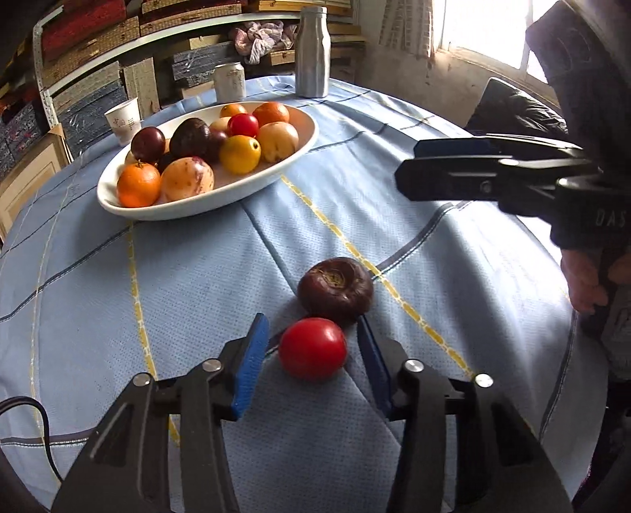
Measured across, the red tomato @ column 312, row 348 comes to 3.3 cm.
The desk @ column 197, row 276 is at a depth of 15.5 cm.
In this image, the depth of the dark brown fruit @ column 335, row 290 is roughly 12.9 cm.
